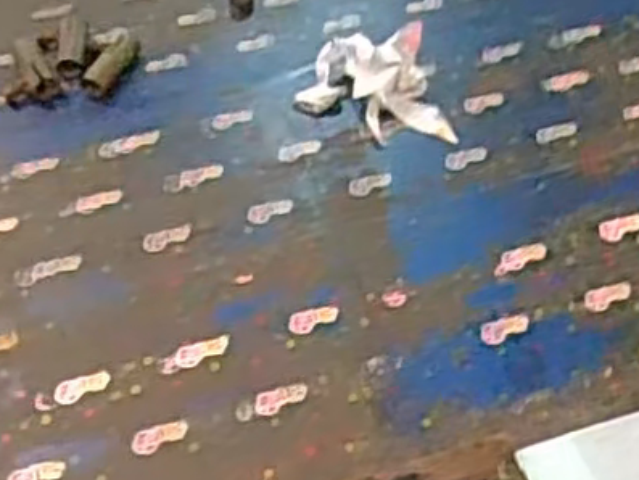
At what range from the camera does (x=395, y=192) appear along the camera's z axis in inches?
29.50

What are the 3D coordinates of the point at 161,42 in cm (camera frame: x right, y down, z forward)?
(-13.4, -16.8, 87.2)

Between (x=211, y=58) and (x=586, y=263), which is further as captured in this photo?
(x=211, y=58)

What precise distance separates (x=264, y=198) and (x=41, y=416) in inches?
8.68

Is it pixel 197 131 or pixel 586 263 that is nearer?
pixel 586 263

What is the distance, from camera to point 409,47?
0.827m

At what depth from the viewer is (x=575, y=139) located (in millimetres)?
782

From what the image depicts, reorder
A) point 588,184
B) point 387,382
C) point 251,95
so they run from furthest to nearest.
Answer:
point 251,95
point 588,184
point 387,382

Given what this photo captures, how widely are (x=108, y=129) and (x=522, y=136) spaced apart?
1.063 feet

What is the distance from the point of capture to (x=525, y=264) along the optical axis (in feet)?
2.313

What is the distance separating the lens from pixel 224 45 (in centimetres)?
87.0

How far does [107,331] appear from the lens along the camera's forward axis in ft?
2.230

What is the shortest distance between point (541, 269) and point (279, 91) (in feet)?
0.878

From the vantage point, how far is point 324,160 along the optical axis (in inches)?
30.59

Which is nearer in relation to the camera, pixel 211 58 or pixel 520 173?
pixel 520 173

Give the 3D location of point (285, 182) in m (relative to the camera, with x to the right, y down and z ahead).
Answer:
(-0.025, -0.043, 0.762)

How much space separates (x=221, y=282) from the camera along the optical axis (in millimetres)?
705

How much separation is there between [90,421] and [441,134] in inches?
13.36

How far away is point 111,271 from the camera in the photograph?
0.714m

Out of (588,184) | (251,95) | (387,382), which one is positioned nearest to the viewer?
(387,382)

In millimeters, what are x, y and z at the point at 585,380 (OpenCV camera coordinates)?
(169, 90, 644)

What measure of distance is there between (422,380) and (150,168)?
0.274 metres

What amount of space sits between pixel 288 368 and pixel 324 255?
0.094m
